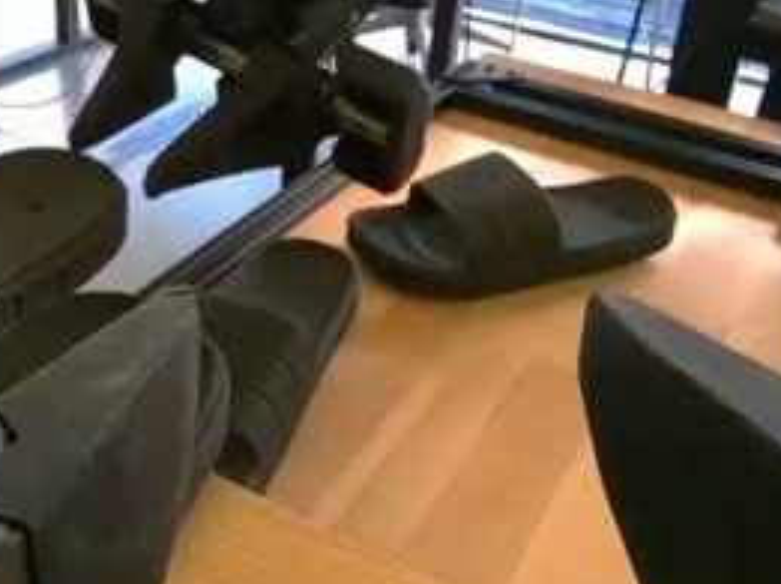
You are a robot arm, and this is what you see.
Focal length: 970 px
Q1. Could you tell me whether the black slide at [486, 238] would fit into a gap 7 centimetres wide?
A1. nope

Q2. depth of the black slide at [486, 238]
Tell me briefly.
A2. It's roughly 60.8 centimetres from the lens.

